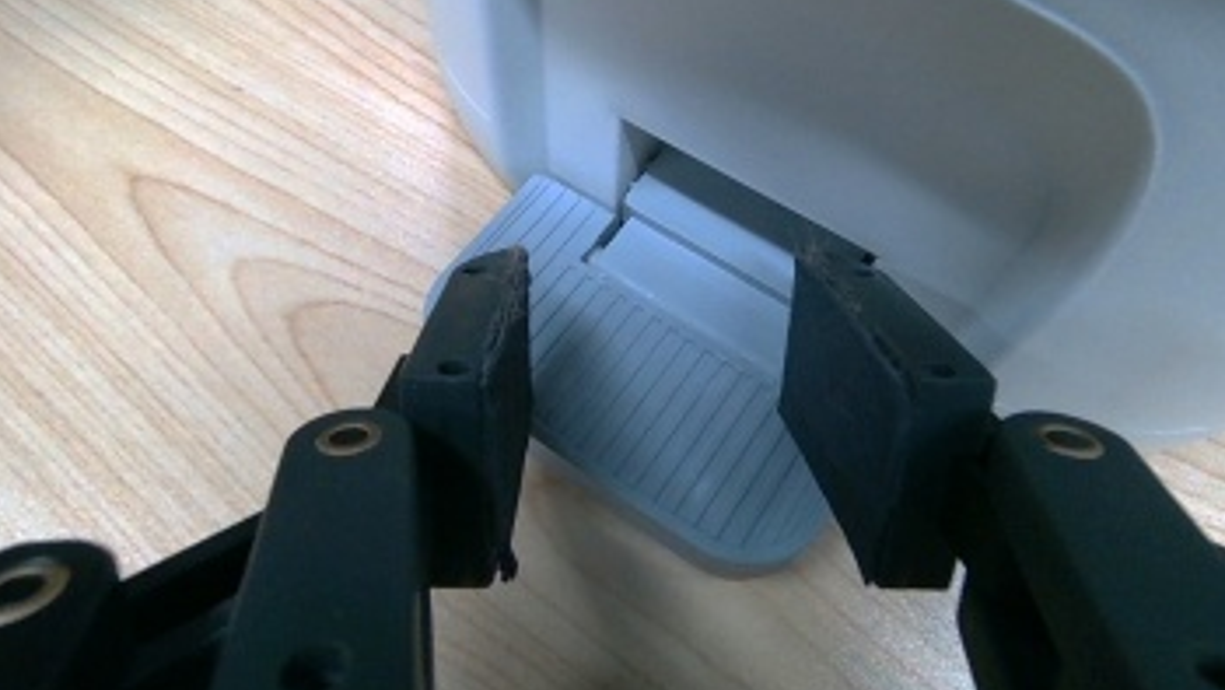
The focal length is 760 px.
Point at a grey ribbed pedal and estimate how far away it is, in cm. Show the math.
Position in the image: (656, 418)
Endpoints: (481, 237), (802, 545)
Size in the image = sqrt((802 - 481)**2 + (545 - 237)**2) = 445 px
True size ~ 6.7 cm
Distance = focal length * true size / size in the image = 760 * 6.7 / 445 = 11.4 cm
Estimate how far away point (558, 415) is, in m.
0.112
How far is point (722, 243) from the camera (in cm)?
12.2
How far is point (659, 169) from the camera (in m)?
0.126
